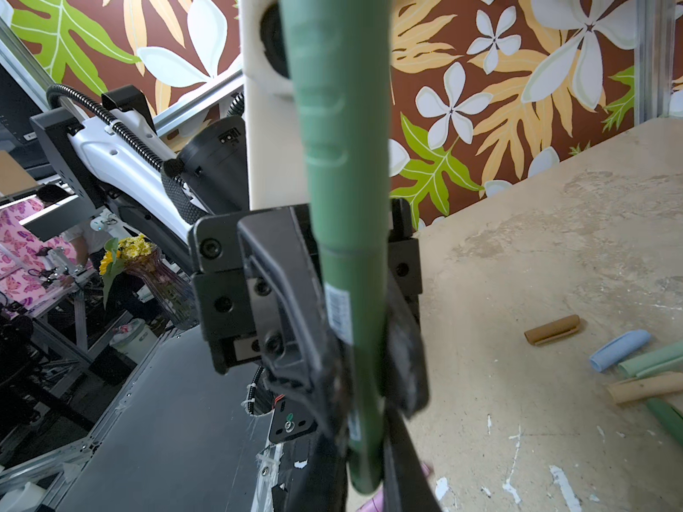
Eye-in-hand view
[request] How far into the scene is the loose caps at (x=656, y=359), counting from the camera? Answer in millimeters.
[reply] 235 mm
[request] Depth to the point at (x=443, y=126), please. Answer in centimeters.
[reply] 57.6 cm
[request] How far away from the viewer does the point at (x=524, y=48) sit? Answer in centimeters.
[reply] 51.3 cm
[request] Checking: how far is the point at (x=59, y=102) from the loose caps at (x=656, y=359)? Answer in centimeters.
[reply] 57.7 cm
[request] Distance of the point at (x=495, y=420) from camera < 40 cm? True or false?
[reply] true
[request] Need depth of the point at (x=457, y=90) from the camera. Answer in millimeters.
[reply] 546 mm
